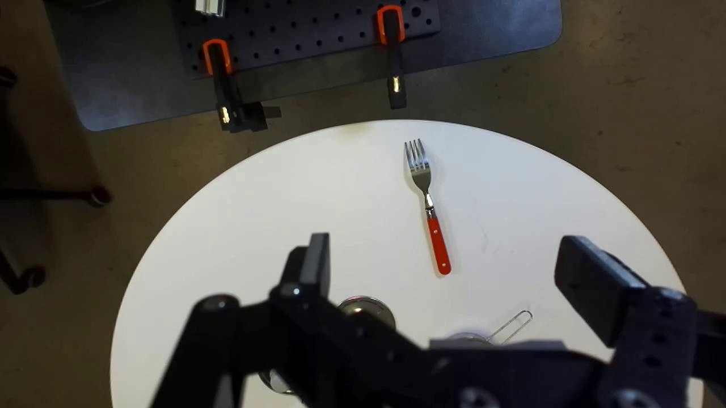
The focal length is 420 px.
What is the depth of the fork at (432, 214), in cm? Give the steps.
Actual span ≈ 19.1 cm
Edges: (412, 140), (449, 272)
Span in the image = √((449 - 412)² + (272 - 140)²) = 137 px
Depth = focal length × actual span / span in the image = 420 × 19.1 / 137 = 58.6 cm
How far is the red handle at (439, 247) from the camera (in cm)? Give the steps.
Actual span ≈ 8.4 cm
Edges: (432, 218), (446, 274)
Span in the image = √((446 - 432)² + (274 - 218)²) = 58 px
Depth = focal length × actual span / span in the image = 420 × 8.4 / 58 = 60.8 cm
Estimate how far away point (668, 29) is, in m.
1.204
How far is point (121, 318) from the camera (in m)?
0.644
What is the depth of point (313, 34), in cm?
48.1
